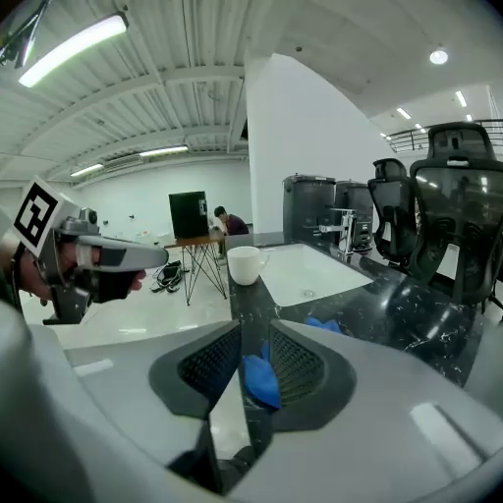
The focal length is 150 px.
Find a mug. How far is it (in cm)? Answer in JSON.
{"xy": [246, 260], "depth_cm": 32.4}
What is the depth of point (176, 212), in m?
1.443
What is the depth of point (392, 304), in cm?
24.0
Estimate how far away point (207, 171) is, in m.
3.875
